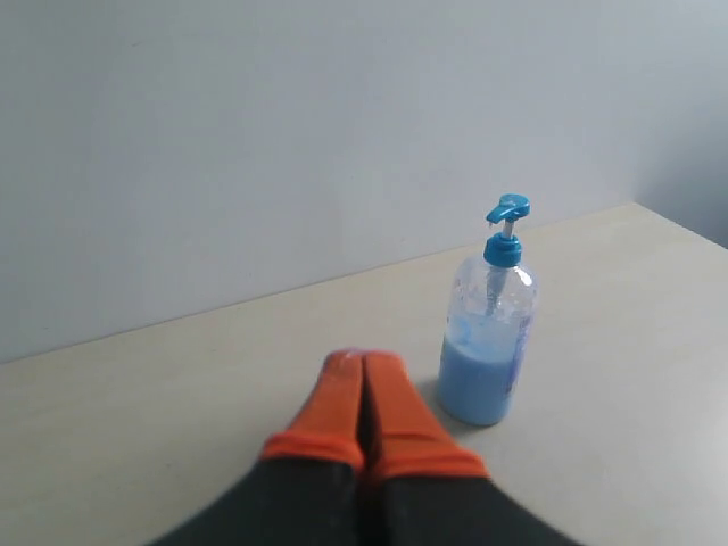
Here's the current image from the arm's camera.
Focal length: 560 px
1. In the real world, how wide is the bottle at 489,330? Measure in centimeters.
Looks like 8.2 cm.
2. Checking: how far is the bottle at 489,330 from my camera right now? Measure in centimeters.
Around 54.7 cm.
